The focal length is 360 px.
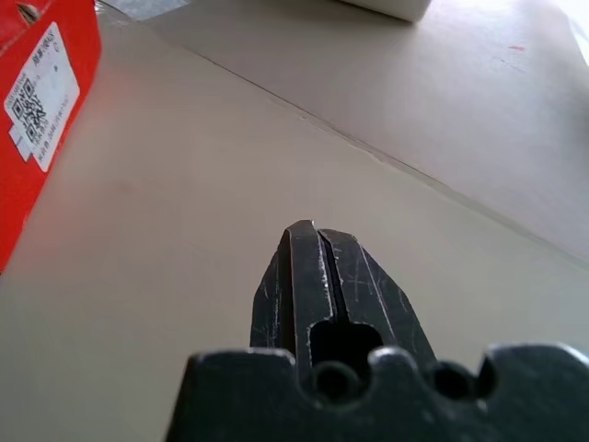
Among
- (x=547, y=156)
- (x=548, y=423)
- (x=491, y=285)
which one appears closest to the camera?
(x=548, y=423)

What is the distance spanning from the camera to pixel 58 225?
151mm

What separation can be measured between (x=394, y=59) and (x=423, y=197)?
0.137 metres

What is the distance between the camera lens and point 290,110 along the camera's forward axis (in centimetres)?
21.6

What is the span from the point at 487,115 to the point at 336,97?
0.104 meters

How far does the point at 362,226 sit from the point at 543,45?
0.289 metres

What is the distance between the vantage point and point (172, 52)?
0.777 ft

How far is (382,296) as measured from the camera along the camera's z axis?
0.227ft

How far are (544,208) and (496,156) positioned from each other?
0.136 ft

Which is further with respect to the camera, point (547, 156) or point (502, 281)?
point (547, 156)

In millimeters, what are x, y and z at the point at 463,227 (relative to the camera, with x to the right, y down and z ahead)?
(85, 4, 177)

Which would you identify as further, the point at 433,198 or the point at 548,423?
the point at 433,198

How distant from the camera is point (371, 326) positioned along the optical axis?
63 mm

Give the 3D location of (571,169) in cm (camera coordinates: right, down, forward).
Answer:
(17.1, -3.1, 21.7)

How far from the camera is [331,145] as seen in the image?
20.2cm

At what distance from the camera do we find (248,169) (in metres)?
0.182

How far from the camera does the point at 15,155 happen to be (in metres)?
0.147

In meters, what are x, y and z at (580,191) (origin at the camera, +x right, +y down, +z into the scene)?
(0.167, -0.017, 0.206)

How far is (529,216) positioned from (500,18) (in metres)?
0.262

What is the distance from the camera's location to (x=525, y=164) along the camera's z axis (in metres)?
0.215

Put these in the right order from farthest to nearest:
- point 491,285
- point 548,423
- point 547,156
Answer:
point 547,156 > point 491,285 > point 548,423

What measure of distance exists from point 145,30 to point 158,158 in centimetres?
12.7

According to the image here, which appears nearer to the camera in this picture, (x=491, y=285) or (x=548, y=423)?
(x=548, y=423)
